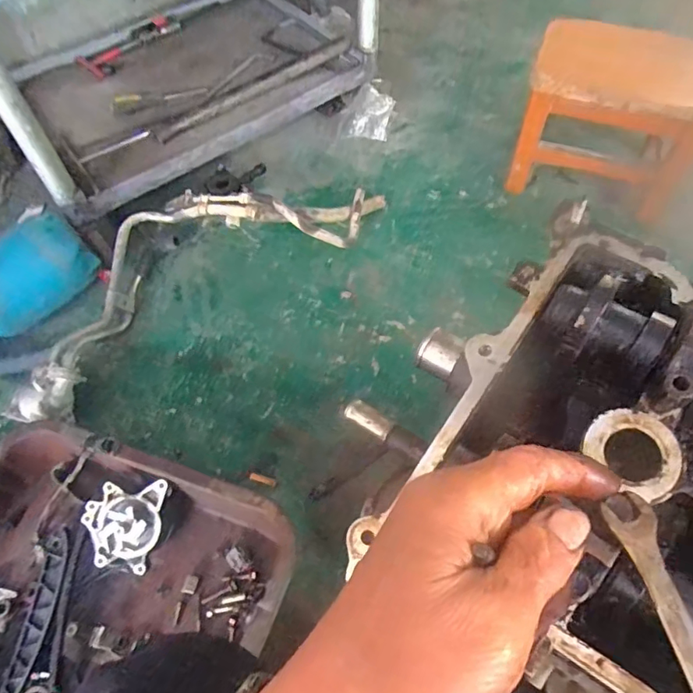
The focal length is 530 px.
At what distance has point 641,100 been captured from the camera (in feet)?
2.779

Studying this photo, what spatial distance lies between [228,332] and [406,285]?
0.320m

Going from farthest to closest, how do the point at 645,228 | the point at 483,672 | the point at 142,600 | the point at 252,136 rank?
1. the point at 252,136
2. the point at 645,228
3. the point at 142,600
4. the point at 483,672

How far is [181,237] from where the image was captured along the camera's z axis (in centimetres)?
101.7

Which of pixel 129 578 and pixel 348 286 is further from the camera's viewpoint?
pixel 348 286

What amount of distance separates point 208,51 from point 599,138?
2.682ft

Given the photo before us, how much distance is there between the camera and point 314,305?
93.2cm

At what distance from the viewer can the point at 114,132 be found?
1112 millimetres

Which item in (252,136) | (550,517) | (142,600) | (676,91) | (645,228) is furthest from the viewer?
(252,136)

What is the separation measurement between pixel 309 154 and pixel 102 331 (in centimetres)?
55.1

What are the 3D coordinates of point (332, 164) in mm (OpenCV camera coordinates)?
(-26, -373, 1117)

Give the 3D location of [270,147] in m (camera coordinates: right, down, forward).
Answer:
(-0.152, -0.405, 1.116)

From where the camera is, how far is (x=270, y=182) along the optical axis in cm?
109.0

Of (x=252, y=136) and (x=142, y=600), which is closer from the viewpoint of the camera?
(x=142, y=600)

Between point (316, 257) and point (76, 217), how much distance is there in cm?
40.9

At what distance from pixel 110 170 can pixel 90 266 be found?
18.8 cm

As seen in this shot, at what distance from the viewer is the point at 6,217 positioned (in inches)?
43.62

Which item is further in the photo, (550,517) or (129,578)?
(129,578)

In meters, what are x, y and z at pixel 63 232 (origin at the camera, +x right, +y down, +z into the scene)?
(-0.472, -0.188, 0.916)

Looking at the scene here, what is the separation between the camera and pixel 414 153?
110.2 cm

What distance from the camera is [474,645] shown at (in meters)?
0.141

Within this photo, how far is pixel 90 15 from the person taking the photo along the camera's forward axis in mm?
1203

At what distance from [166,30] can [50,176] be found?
49.7cm
